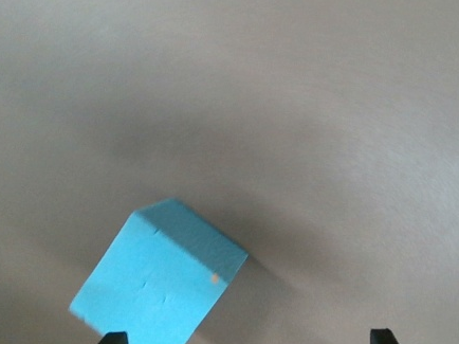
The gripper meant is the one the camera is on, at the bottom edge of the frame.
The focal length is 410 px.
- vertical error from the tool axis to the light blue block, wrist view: Up: 0.7 inches
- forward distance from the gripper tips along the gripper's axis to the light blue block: 1.4 inches
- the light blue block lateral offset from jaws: Left: 1.6 inches
